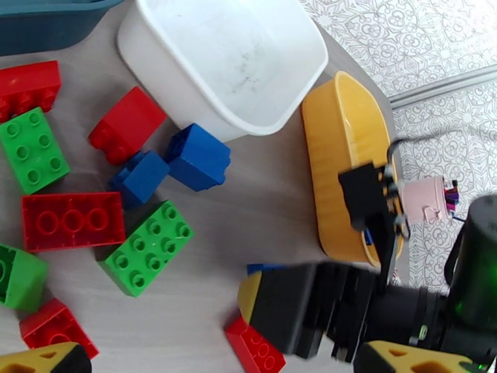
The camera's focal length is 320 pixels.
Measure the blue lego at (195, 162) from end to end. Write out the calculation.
True size ≈ 4.3 cm
Endpoints: (181, 182), (214, 137)
Size in the image = √((214 − 181)² + (182 − 137)²) = 56 px
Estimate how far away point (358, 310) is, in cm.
16.5
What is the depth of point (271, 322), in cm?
18.3
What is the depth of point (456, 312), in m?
0.13
